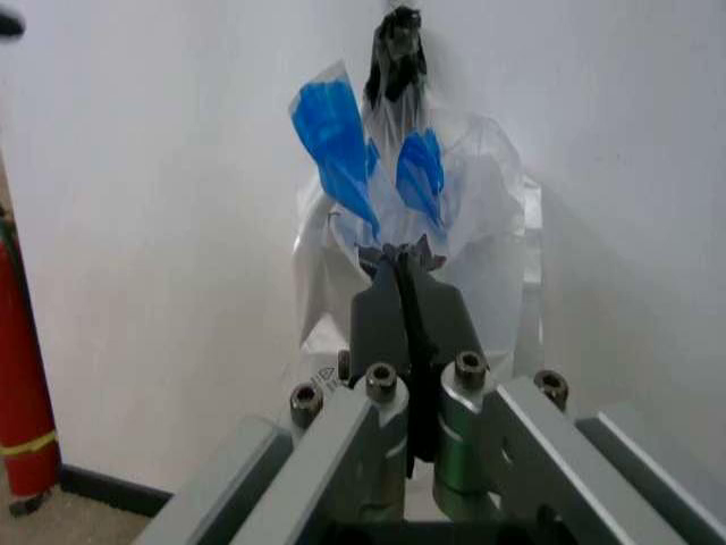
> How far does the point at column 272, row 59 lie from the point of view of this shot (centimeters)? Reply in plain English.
The range from the camera to the point at column 272, row 59 is 50.4 cm.
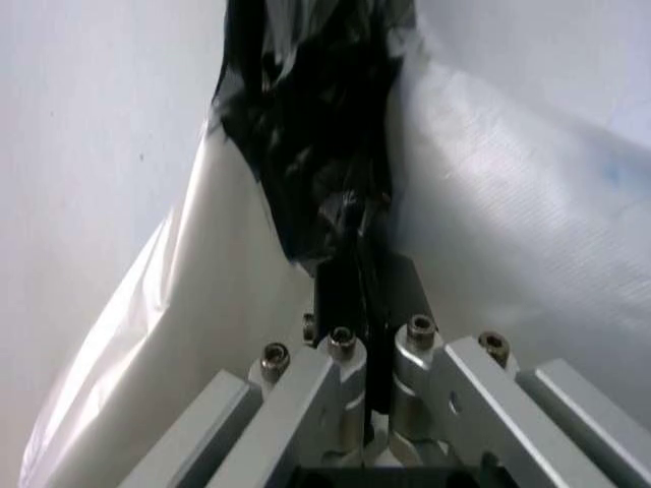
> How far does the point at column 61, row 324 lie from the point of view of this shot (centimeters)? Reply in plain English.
The range from the camera to the point at column 61, row 324 is 28.0 cm.
